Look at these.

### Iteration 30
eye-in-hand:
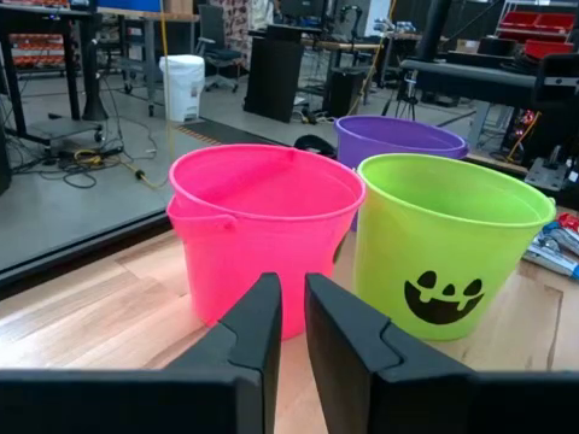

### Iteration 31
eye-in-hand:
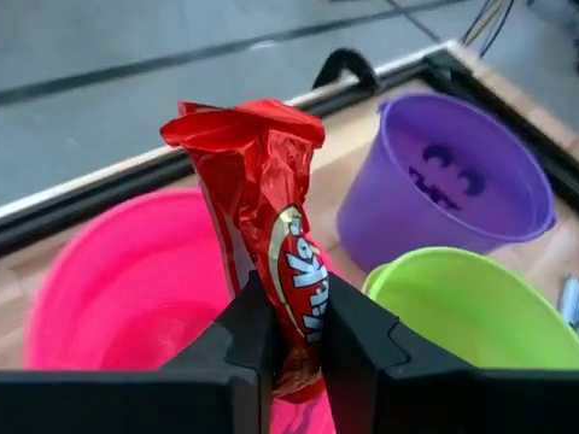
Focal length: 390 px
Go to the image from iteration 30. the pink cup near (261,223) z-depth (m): 0.23

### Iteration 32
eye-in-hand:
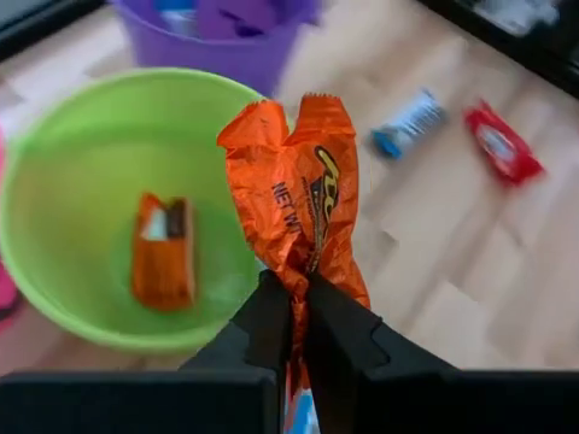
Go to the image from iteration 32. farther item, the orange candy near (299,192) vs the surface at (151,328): surface at (151,328)

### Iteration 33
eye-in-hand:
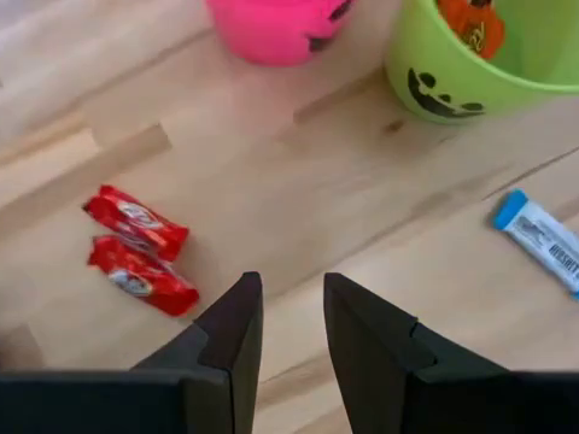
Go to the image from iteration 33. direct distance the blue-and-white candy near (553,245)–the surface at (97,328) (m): 0.36
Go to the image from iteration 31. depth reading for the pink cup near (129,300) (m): 0.24
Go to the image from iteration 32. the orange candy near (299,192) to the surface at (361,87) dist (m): 0.32
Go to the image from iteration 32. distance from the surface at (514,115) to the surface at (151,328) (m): 0.40
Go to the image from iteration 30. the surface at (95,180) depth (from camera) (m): 2.55
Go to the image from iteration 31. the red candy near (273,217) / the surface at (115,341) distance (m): 0.20
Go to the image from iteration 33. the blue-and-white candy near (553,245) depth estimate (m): 0.31
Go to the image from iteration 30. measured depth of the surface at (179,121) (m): 4.11
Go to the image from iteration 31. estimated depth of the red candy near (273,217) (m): 0.08
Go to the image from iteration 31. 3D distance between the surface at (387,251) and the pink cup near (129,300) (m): 0.20
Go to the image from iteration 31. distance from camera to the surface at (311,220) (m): 0.37
